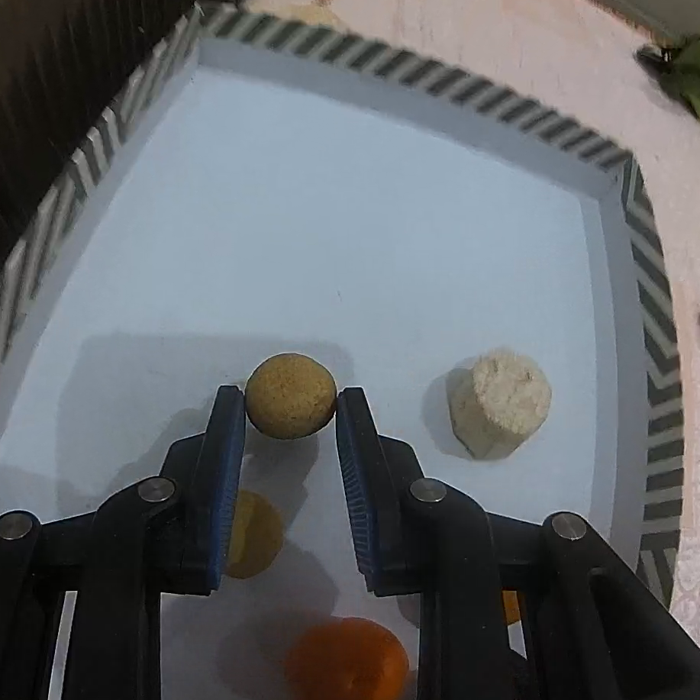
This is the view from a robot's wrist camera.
Q: If the round tan fruit at <291, 397> rolls and bumps the banana chunk, does the banana chunk get pushed right or left as the camera sees it?
A: Right.
Q: Would pushing the banana chunk to the left, as seen from the camera, move it toward the round tan fruit at <291, 397>?
A: Yes.
